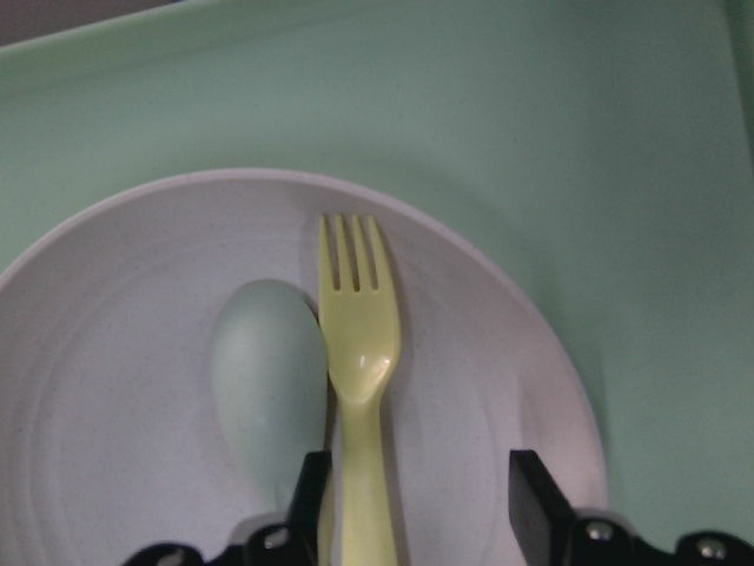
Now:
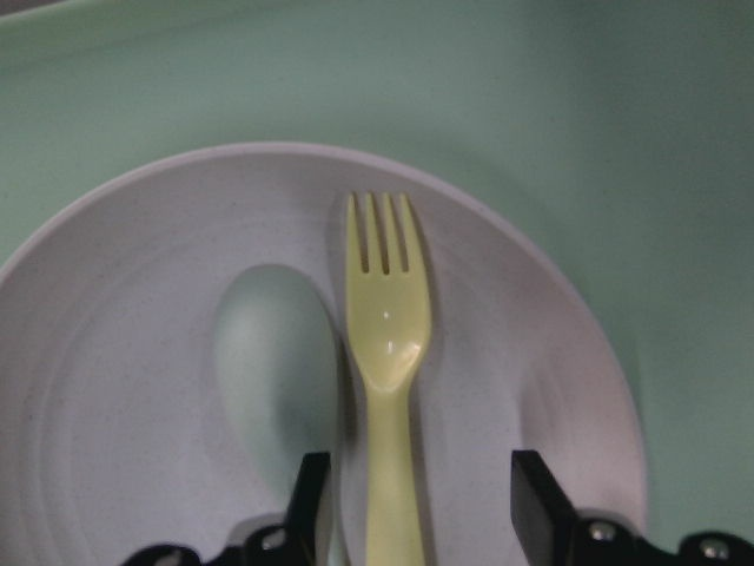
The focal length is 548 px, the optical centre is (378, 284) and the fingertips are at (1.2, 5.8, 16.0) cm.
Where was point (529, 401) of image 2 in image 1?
[496, 410]
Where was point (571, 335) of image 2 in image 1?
[533, 347]
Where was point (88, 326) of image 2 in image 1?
[74, 341]
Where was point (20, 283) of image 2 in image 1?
[8, 302]
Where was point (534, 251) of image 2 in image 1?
[493, 270]
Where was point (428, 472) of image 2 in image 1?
[401, 480]
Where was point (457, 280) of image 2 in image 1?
[425, 295]
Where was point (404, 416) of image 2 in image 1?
[376, 426]
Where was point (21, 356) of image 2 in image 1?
[10, 371]
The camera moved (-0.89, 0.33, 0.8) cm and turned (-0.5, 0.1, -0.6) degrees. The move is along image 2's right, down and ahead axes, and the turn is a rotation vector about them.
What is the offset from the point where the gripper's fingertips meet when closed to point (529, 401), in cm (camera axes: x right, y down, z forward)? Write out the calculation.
Same point in image 1: (496, 410)
Lens distortion: small
Corrected for the turn = (496, 410) rotated by (0.5, -0.1, 0.6) degrees = (493, 406)
Disparity in x = 493 - 529 = -36 px
Pixels from centre = 493 - 378 = 115 px
Depth = (focal length * move right - pixels from centre * move ahead) / disparity = (548 * (-0.89) - 115 * 0.8) / (-36) = (-487.72 - 92) / (-36) = -579.72 / (-36) = 16.1 cm
Right of the camera = (x - centre x) * depth / focal length = (529 - 378) * 16.1 / 548 = 4.4 cm
Down from the camera = (y - centre y) * depth / focal length = (401 - 284) * 16.1 / 548 = 3.4 cm
From the fingertips = (right, down, depth) - fingertips = (4.4, 3.4, 16.1) - (1.2, 5.8, 16.0) = (3.2, -2.4, 0.1) cm
Between the fingers? no
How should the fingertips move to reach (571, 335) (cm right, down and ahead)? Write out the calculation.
Same point in image 1: (533, 347)
Lens distortion: small
Corrected for the turn = (533, 347) rotated by (0.5, -0.1, 0.6) degrees = (531, 344)
Disparity in x = 531 - 571 = -40 px
Pixels from centre = 531 - 378 = 153 px
Depth = (focal length * move right - pixels from centre * move ahead) / disparity = (548 * (-0.89) - 153 * 0.8) / (-40) = (-487.72 - 122.4) / (-40) = -610.12 / (-40) = 15.3 cm
Right of the camera = (x - centre x) * depth / focal length = (571 - 378) * 15.3 / 548 = 5.4 cm
Down from the camera = (y - centre y) * depth / focal length = (335 - 284) * 15.3 / 548 = 1.4 cm
From the fingertips = (right, down, depth) - fingertips = (5.4, 1.4, 15.3) - (1.2, 5.8, 16.0) = (4.2, -4.4, -0.7) cm
Between the fingers? no
